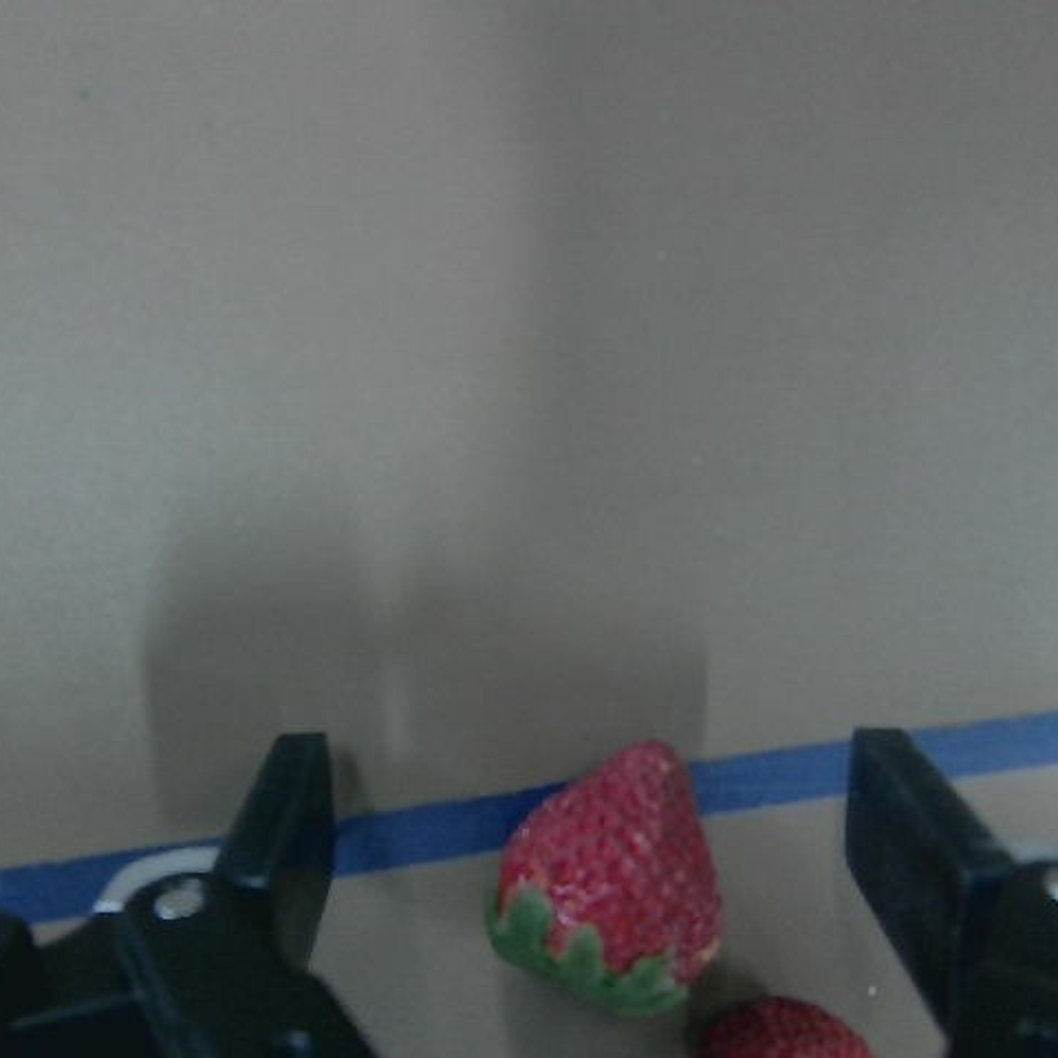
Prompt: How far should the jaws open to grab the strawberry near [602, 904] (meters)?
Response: roughly 0.029 m

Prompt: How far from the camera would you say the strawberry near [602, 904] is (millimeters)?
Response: roughly 133 mm

